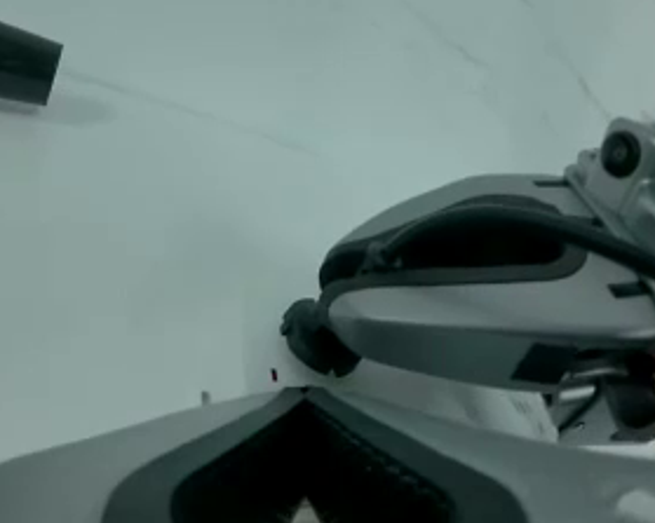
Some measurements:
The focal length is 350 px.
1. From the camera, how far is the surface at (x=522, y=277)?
100 mm from the camera.
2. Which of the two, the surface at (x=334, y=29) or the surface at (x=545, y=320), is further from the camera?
The surface at (x=334, y=29) is further.
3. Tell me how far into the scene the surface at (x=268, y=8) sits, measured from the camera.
About 289 mm from the camera.
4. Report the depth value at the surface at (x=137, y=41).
Approximately 267 mm.
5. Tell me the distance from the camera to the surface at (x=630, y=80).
That's 551 mm.
